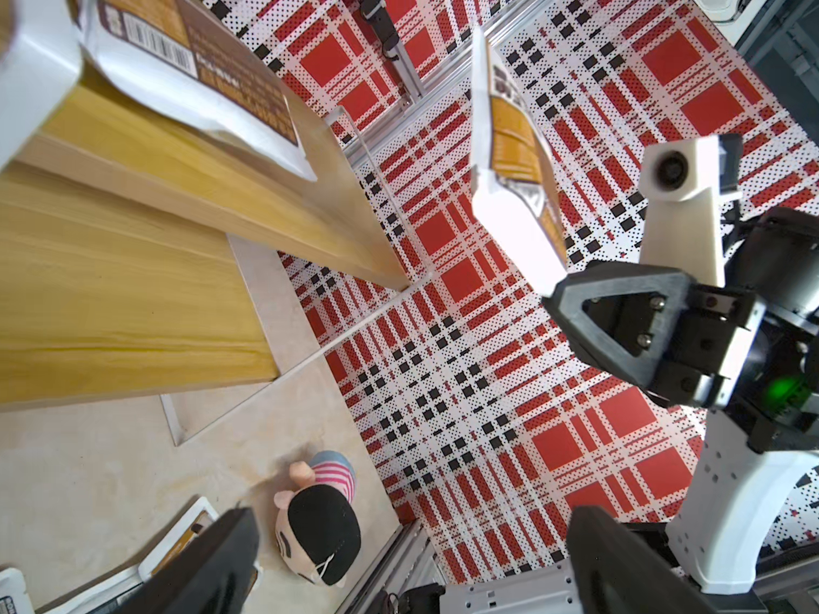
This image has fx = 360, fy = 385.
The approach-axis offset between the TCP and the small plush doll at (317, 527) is 0.229 meters.
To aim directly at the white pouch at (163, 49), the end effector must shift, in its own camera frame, up.
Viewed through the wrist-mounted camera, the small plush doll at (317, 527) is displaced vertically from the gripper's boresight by 0.327 meters down.
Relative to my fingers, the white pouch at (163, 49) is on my left.
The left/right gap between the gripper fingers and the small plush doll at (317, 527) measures 0.115 meters to the left.
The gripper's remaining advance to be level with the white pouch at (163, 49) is 0.088 meters.
